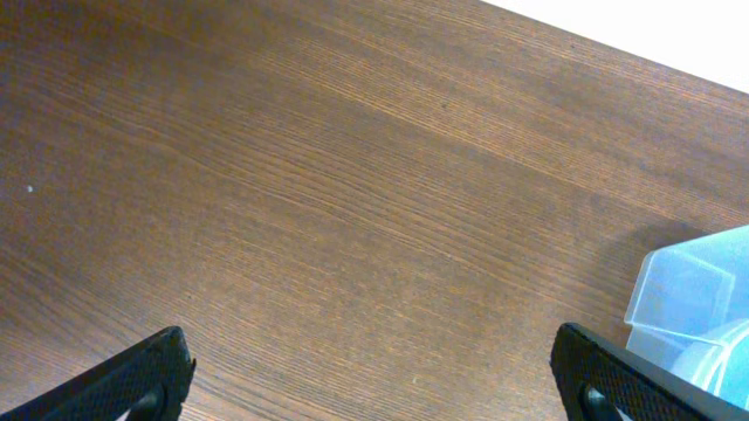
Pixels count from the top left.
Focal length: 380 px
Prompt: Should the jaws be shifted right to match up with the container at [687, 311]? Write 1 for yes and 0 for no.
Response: 1

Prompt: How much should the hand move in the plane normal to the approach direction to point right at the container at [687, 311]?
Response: Shift 25.3 centimeters right and 13.5 centimeters down.

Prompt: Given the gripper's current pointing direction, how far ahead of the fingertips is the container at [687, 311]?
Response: It's 16.8 centimeters.

